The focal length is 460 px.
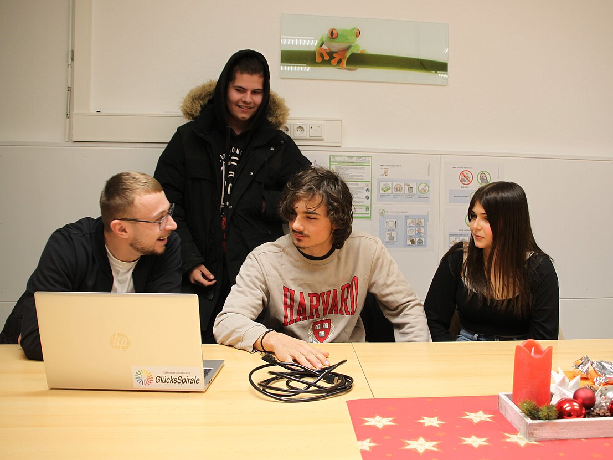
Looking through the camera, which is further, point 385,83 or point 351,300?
point 385,83

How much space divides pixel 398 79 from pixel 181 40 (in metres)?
1.16

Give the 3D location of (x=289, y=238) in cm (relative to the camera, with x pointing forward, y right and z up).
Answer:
(175, -7, -3)

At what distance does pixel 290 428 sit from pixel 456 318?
1.21 m

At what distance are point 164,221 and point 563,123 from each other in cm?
233

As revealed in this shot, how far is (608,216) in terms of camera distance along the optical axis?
2676 mm

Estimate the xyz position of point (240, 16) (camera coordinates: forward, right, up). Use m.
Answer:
(2.36, -0.34, 1.10)

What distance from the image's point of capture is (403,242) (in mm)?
2525

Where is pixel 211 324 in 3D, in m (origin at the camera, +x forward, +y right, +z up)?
(2.12, -0.44, -0.44)

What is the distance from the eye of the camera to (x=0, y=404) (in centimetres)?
98

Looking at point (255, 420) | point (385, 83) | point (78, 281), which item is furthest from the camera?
point (385, 83)

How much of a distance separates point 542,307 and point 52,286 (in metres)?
1.72

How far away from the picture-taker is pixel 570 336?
2.65m

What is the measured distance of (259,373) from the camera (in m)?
1.17

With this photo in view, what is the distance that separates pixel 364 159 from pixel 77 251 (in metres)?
1.50

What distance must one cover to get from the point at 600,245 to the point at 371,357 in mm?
2078

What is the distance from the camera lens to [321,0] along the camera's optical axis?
7.92 ft

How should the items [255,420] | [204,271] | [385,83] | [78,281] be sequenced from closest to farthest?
[255,420] → [78,281] → [204,271] → [385,83]

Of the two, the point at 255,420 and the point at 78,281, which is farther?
the point at 78,281

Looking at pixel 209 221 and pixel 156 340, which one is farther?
pixel 209 221

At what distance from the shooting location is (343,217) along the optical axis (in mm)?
1657

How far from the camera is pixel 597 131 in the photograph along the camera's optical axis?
2.67 meters

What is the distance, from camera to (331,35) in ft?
7.96
